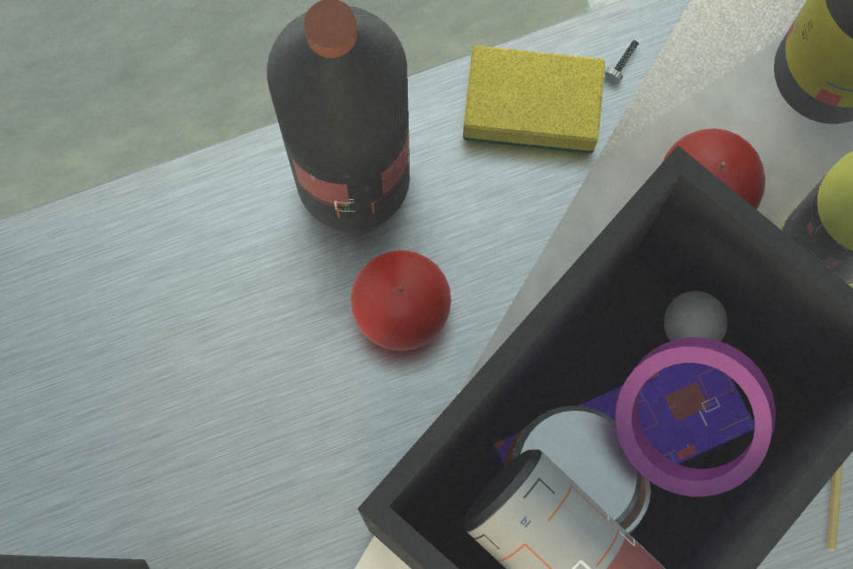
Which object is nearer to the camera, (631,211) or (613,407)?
(631,211)

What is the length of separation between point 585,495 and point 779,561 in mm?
273

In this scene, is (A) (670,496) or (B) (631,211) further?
(A) (670,496)

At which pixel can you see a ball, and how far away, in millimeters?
[696, 317], 1044 millimeters

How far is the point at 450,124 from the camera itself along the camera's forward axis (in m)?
1.210

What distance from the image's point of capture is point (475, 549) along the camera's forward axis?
3.722ft

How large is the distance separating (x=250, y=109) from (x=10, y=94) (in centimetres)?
35.6

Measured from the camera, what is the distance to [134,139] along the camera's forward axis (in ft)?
5.946

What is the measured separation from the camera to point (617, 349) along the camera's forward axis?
3.827ft

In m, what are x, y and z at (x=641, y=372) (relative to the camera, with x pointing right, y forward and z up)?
(0.133, 0.967, -0.054)

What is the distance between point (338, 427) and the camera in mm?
1159

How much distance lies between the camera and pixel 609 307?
117.4cm

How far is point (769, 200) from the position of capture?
1.195m

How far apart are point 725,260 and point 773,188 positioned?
180mm

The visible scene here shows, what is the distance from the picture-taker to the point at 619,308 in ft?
3.849

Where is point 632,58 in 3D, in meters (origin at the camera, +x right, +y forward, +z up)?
(0.161, 1.222, 0.177)

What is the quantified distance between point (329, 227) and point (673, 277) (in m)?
0.263

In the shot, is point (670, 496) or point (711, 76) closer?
point (670, 496)
